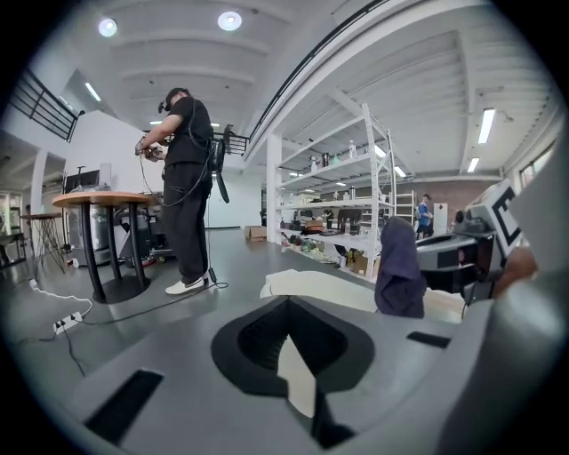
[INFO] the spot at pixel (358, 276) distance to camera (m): 1.21
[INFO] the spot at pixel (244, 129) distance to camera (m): 5.45
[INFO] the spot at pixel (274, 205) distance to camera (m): 2.66
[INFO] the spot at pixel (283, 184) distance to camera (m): 2.36
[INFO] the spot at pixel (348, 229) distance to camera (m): 1.81
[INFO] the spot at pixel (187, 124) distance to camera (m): 0.62
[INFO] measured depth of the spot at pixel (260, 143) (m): 3.07
